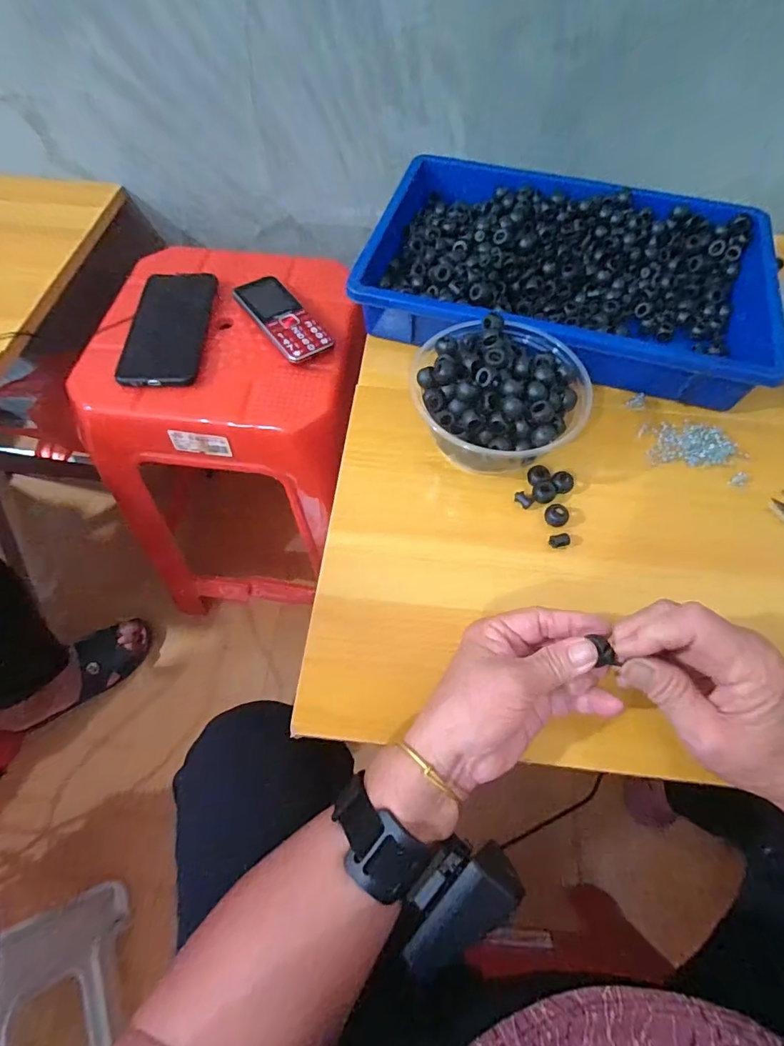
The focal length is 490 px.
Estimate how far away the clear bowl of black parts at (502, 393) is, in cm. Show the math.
Opposite edges: (412, 393), (593, 393)
Real size parallel to the image plane ≈ 14.4 cm
Apparent size = 593 − 412 = 181 px
Distance = focal length × real size / apparent size = 490 × 14.4 / 181 = 39.0 cm
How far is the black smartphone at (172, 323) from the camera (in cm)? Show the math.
Opposite edges: (181, 274), (153, 387)
Real size parallel to the image plane ≈ 12.2 cm
Apparent size = √((181 − 153)² + (387 − 274)²) = 116 px
Distance = focal length × real size / apparent size = 490 × 12.2 / 116 = 51.5 cm
